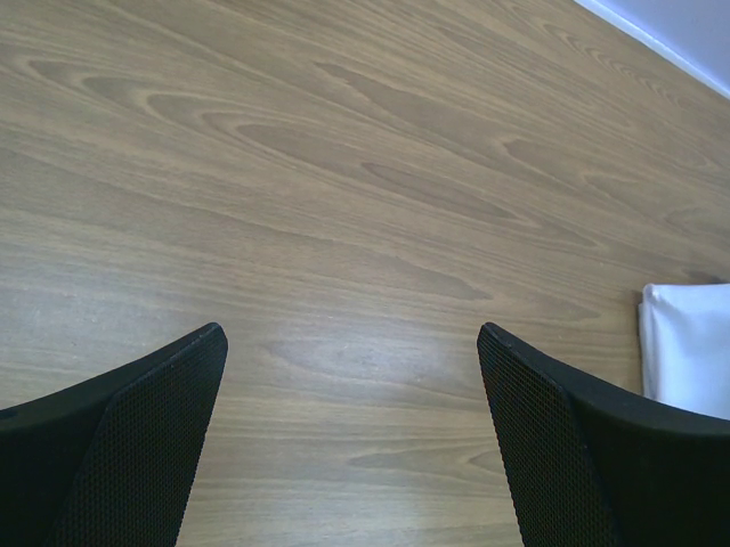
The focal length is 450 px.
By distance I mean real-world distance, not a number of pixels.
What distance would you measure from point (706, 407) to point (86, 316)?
552mm

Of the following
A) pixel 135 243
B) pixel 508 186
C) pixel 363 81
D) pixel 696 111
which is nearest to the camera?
pixel 135 243

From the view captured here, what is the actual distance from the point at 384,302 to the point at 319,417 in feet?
0.305

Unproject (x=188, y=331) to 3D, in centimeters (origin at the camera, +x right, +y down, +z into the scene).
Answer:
(-10.7, 3.1, 26.6)

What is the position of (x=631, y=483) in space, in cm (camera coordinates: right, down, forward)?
(3.8, 3.0, 6.4)

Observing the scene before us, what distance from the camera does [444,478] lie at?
0.320 metres

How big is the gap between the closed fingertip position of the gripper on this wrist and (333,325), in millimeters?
159

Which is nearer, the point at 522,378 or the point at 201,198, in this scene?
the point at 522,378

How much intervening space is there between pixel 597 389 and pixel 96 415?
96mm

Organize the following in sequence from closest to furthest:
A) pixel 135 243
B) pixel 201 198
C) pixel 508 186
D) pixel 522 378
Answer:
pixel 522 378, pixel 135 243, pixel 201 198, pixel 508 186

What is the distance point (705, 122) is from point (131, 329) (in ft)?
2.405

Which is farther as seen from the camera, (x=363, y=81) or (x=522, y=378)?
(x=363, y=81)

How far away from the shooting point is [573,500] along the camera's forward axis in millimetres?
82

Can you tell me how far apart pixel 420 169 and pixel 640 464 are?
32.8 cm

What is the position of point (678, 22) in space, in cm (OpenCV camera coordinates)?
(40.2, -33.3, 57.3)

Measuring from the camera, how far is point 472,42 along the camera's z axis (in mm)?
429

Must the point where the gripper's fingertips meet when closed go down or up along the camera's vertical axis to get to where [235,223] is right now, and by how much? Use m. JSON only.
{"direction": "up", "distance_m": 0.055}

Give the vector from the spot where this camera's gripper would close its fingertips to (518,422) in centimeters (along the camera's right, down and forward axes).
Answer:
(4.4, 1.8, -3.7)

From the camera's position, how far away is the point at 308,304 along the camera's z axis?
11.89 inches

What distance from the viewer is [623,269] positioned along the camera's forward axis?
458 mm

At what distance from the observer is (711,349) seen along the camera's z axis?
46.0 centimetres

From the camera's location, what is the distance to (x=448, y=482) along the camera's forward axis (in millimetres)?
321

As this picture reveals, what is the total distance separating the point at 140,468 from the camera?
0.096m

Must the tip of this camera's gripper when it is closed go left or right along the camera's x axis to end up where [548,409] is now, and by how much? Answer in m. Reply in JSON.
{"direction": "right", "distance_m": 0.044}

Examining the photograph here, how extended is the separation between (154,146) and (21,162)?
0.070 m

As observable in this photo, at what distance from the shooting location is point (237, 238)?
290 millimetres

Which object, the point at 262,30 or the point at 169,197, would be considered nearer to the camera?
the point at 169,197
